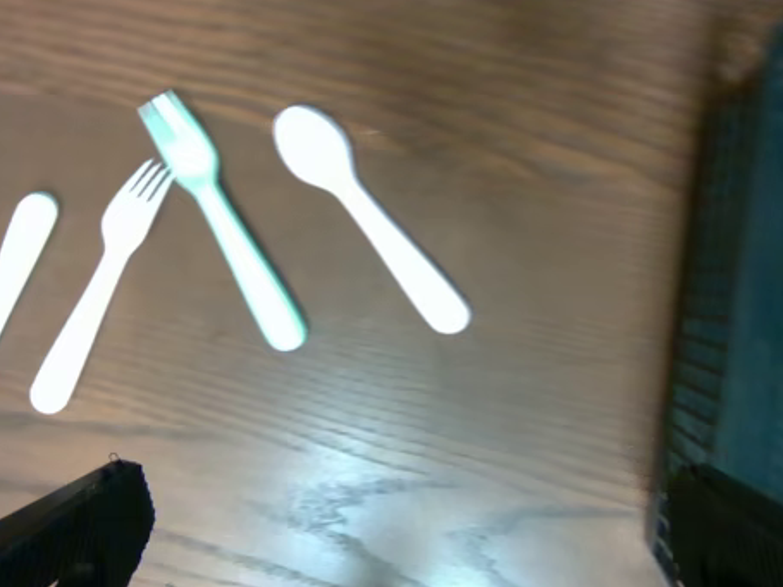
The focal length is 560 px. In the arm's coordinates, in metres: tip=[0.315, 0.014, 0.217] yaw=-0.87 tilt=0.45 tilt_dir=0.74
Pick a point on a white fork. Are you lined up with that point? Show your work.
White fork: pixel (135, 205)
Spot straight below the gripper: (406, 351)
Error right in the picture ≈ -0.158 m
Error up in the picture ≈ 0.082 m
Picture right, in the arm's axes = (cos(yaw), sin(yaw)) = (cos(-0.87), sin(-0.87)) = (0.645, -0.764)
Picture up, in the arm's axes = (-sin(yaw), cos(yaw)) = (0.764, 0.645)
Move = error right * picture right + error up * picture up = -0.158 * (0.645, -0.764) + 0.082 * (0.764, 0.645) = (-0.039, 0.174) m
Target = tip + move = (0.315, 0.014) + (-0.039, 0.174) = (0.276, 0.188) m
Distance to move = sqrt((-0.039)^2 + 0.174^2) = 0.178 m
Lined up (within 0.02 m)? 0.178 >= 0.02, so no
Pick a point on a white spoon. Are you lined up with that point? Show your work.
White spoon: pixel (312, 140)
Spot straight below the gripper: (406, 351)
Error right in the picture ≈ -0.056 m
Error up in the picture ≈ 0.120 m
Picture right, in the arm's axes = (cos(yaw), sin(yaw)) = (cos(-0.87), sin(-0.87)) = (0.645, -0.764)
Picture up, in the arm's axes = (-sin(yaw), cos(yaw)) = (0.764, 0.645)
Move = error right * picture right + error up * picture up = -0.056 * (0.645, -0.764) + 0.120 * (0.764, 0.645) = (0.056, 0.120) m
Target = tip + move = (0.315, 0.014) + (0.056, 0.120) = (0.371, 0.134) m
Distance to move = sqrt(0.056^2 + 0.120^2) = 0.132 m
Lined up (within 0.02 m)? 0.132 >= 0.02, so no
